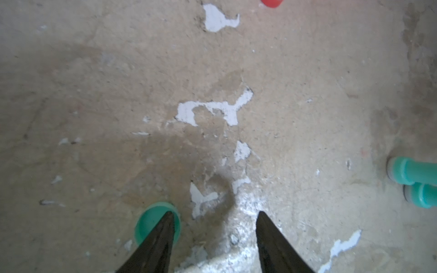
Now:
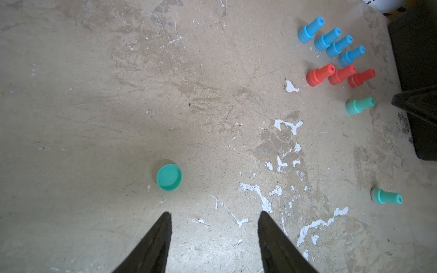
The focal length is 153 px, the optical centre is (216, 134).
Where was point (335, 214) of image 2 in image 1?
[333, 253]
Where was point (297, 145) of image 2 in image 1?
[240, 145]
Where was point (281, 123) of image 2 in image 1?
[197, 108]
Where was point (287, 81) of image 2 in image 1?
[208, 7]
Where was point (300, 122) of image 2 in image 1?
[247, 94]
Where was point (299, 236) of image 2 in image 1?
out of view
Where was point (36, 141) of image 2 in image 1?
out of view
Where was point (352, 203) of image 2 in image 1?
[368, 221]
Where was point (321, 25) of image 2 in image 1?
out of view
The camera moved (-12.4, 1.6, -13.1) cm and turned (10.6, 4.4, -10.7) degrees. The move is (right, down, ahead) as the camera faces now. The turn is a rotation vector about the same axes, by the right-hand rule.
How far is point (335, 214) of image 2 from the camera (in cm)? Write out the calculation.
Same point in image 1: (333, 253)
Lens distortion: small, but non-square pixels can throw off triangulation
Depth ≈ 25.1 cm
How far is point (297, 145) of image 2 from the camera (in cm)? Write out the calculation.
Same point in image 1: (240, 145)
Lens distortion: small
With the camera's turn undone = (240, 145) rotated by (-10.6, -4.4, 10.7) degrees = (224, 177)
Shift in x = 224 - 297 = -73 px
Pixels from centre = 224 - 216 = 8 px
Depth = (focal length · move right - pixels from centre · move ahead) / shift = (153 · (-12.4) - 8 · (-13.1)) / (-73) = (-1897.2 - (-104.8)) / (-73) = -1792.4 / (-73) = 24.6 cm
